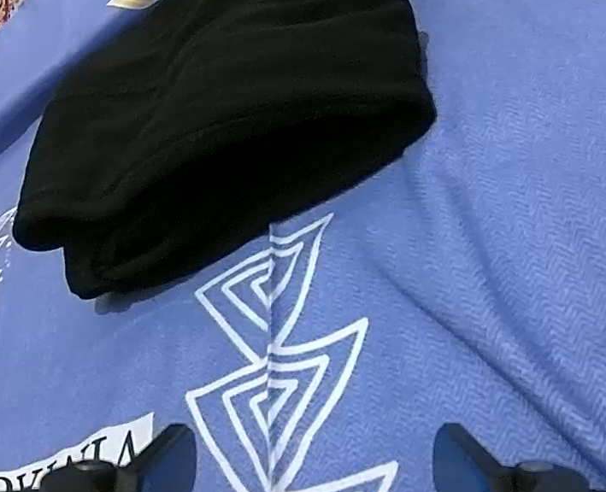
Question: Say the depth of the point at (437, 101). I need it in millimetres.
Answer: 227 mm

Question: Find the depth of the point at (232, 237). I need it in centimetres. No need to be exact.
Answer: 25 cm

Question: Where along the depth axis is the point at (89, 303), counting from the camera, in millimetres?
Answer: 298 mm

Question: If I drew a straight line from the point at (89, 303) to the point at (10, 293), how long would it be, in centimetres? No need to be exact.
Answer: 10 cm

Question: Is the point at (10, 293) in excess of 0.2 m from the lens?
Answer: yes

